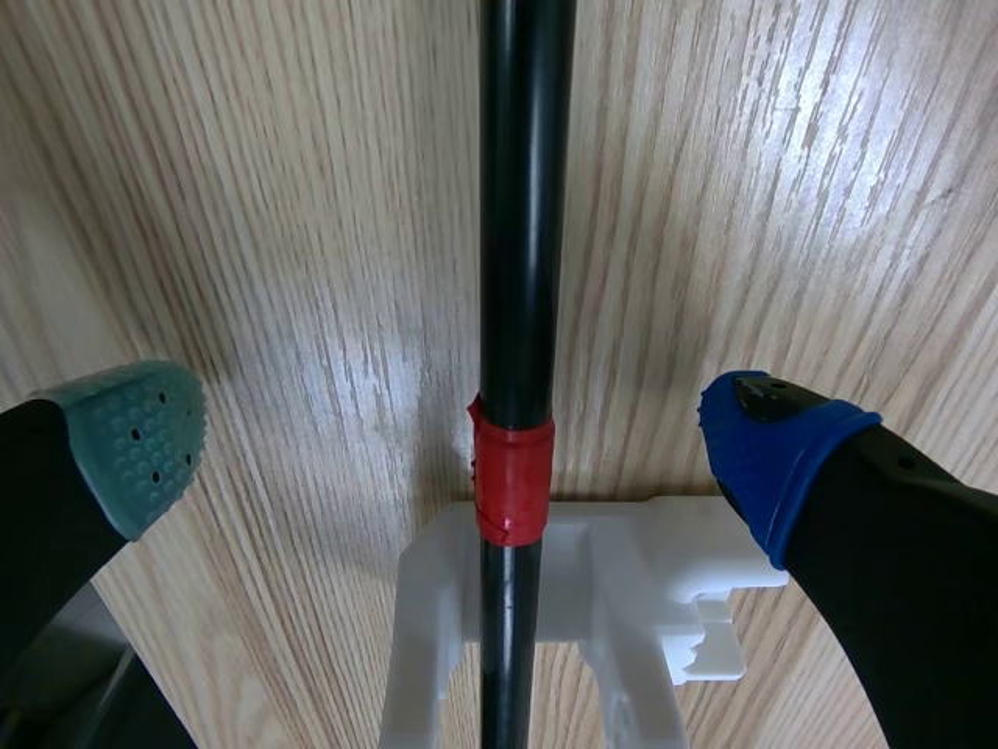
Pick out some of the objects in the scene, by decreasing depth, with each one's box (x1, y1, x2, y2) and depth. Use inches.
- white plastic bracket: [379, 496, 787, 749], 5.1 in
- black rod: [480, 0, 575, 749], 2.8 in

